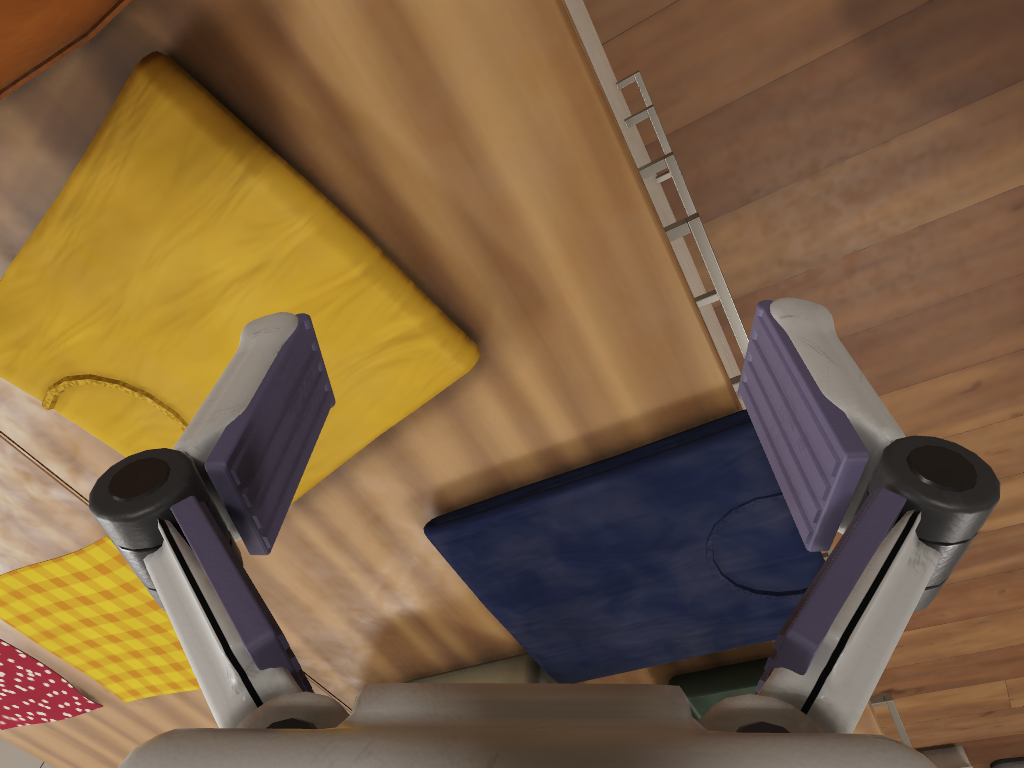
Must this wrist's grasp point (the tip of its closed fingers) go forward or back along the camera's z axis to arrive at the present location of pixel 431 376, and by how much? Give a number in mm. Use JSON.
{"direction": "forward", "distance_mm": 248}

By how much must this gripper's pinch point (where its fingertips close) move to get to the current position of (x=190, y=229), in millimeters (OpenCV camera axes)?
(-177, -78, 204)

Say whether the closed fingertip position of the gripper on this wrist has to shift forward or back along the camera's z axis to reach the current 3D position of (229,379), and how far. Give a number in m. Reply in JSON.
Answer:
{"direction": "back", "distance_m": 0.021}

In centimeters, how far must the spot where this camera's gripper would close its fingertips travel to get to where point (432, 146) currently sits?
22.9

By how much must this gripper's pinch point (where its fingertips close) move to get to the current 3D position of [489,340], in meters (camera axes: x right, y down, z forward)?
(-0.018, -0.022, 0.259)

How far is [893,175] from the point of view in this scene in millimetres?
1135

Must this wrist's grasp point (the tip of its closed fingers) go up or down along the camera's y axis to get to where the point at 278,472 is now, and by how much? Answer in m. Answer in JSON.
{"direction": "down", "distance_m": 0.022}

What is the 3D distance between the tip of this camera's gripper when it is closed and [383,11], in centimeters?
23.8

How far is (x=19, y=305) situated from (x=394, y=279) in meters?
0.23

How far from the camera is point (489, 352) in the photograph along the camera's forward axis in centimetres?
40.0

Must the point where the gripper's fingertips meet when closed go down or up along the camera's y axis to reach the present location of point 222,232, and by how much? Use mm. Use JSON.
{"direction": "up", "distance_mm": 76}

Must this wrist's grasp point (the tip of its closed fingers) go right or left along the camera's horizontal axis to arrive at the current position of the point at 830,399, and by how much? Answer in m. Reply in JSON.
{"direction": "right", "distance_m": 0.048}

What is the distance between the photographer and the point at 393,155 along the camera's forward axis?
0.33 metres

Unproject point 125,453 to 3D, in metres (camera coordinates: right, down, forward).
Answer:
(-0.273, 0.049, 0.447)

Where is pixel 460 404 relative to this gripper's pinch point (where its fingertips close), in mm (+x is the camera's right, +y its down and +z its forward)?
(-39, 19, 291)

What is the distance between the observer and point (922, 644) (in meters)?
1.93

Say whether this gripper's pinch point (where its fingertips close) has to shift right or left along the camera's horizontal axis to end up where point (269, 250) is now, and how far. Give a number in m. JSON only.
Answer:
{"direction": "left", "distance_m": 0.136}

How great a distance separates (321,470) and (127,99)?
24.6 cm

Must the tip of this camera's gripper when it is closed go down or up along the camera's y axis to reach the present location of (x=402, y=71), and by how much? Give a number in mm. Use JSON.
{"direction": "up", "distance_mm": 146}

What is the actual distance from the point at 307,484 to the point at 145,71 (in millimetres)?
269
